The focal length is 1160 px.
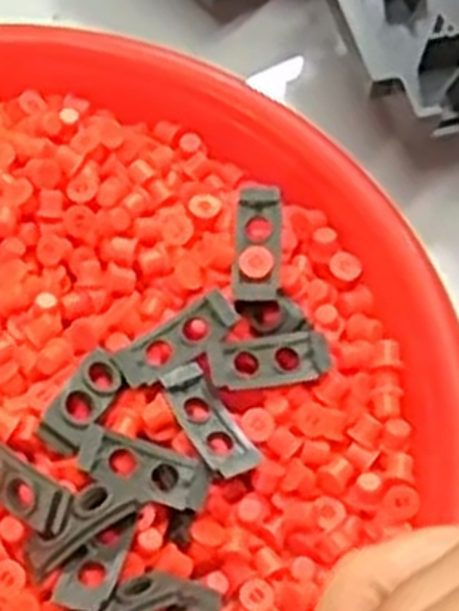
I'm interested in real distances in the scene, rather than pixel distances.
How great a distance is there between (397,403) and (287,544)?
4.9 centimetres

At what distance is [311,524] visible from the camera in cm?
31.2

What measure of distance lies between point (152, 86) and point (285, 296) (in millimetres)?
80

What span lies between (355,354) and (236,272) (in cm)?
4.1

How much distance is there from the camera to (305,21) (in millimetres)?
407

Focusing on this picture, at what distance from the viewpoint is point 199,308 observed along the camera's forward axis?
0.319 metres

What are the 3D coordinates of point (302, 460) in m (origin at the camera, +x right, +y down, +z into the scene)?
(0.020, 0.042, 0.315)

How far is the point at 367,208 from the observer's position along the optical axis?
33.9cm

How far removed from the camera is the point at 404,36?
37.8 cm

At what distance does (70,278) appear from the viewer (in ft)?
1.091

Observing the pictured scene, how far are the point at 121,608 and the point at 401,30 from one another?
0.679 ft

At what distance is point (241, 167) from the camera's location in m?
0.356

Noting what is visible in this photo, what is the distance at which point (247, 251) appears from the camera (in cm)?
32.7

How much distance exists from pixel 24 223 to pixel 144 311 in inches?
1.70

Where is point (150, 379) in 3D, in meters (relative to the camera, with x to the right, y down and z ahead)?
(-0.022, 0.020, 0.316)

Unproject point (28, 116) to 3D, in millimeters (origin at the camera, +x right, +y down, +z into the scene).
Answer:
(-61, -57, 348)

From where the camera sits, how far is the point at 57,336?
1.028 ft

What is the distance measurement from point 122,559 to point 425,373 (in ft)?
0.317
